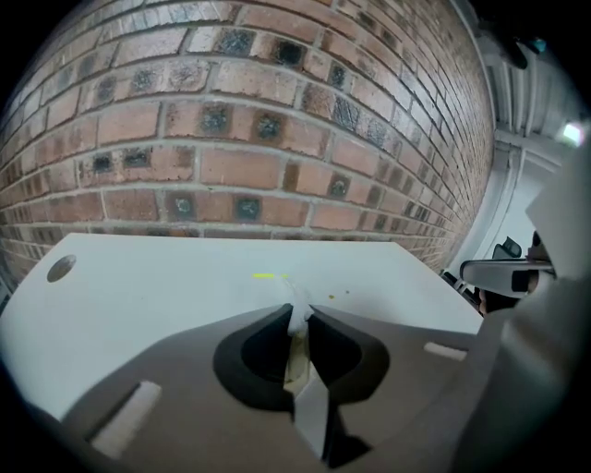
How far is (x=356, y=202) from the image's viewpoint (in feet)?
0.880

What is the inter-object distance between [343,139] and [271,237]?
205mm

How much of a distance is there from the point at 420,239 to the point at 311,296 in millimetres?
628

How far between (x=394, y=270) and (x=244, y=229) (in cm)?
29.0

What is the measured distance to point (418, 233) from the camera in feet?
1.482

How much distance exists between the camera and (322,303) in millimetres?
147

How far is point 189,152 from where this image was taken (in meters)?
0.138

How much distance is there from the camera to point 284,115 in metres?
0.152

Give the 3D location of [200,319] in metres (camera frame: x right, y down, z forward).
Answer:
(-0.083, 0.073, 0.098)

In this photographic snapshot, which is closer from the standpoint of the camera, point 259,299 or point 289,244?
point 259,299

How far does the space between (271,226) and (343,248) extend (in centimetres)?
14.7

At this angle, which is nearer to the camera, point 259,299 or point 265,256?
point 259,299

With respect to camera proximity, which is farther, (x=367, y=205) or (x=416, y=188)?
(x=416, y=188)

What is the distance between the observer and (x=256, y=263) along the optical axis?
0.581 feet

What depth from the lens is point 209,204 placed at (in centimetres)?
18.0

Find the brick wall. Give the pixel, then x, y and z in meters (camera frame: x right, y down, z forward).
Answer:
(230, 139), at (-0.083, -0.124, 0.148)

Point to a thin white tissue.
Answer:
(299, 319)

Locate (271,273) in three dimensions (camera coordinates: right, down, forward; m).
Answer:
(-0.030, 0.047, 0.168)

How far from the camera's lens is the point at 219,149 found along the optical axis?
15.0 centimetres
